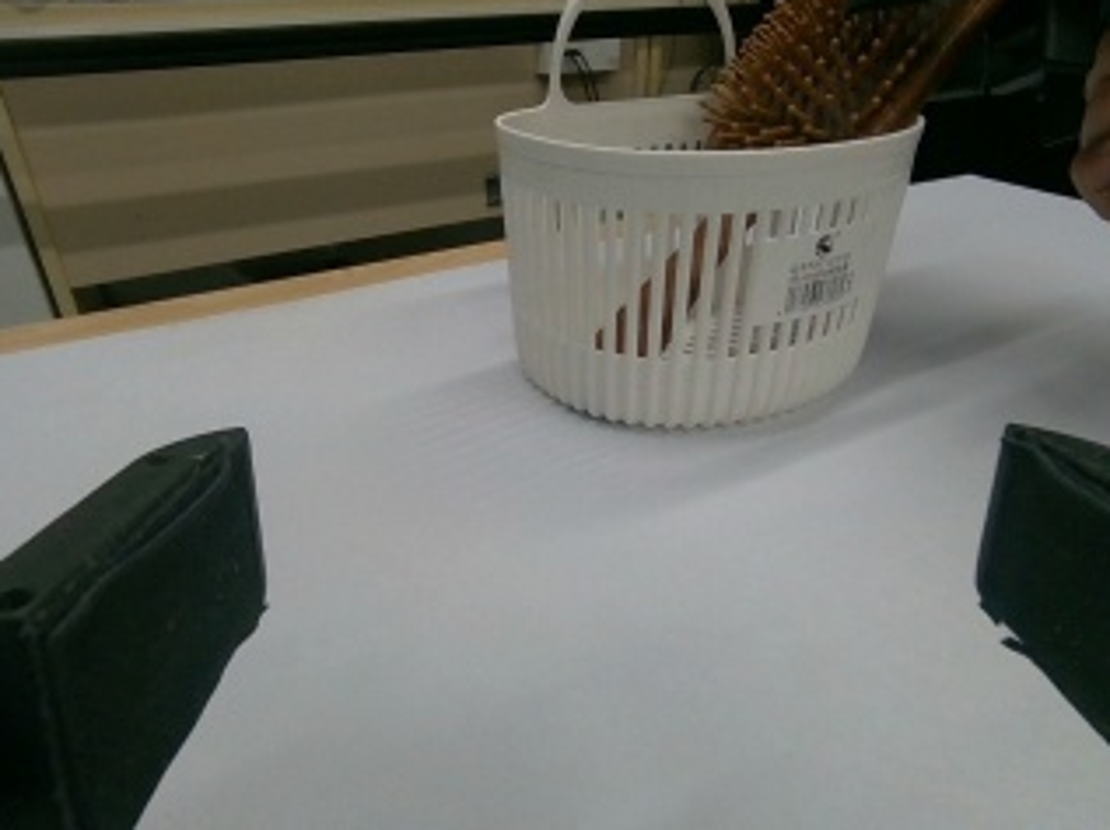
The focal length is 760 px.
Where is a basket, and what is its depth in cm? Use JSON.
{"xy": [698, 257], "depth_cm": 24.5}
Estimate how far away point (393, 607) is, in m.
0.208
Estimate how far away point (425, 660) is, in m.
0.192
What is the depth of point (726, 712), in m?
0.176
